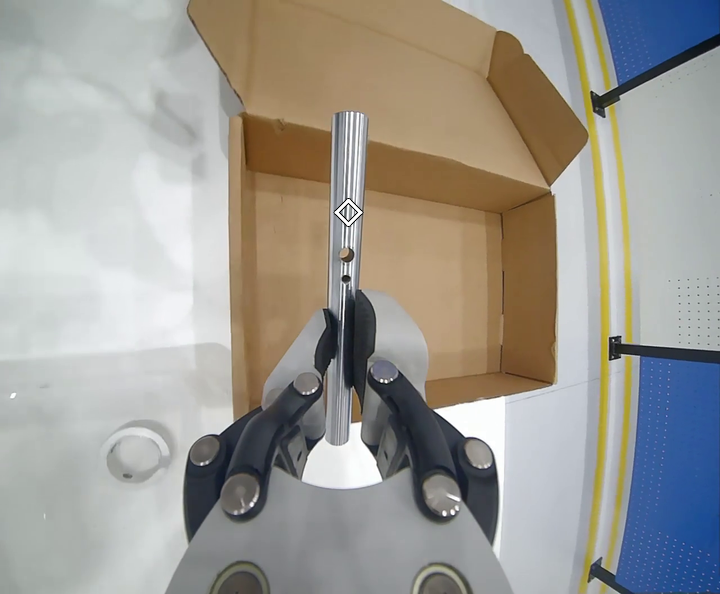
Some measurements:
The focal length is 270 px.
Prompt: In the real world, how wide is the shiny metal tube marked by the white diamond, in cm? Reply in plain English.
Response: Around 1.2 centimetres across.

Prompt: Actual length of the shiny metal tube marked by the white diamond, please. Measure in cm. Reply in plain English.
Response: 14.7 centimetres end to end.

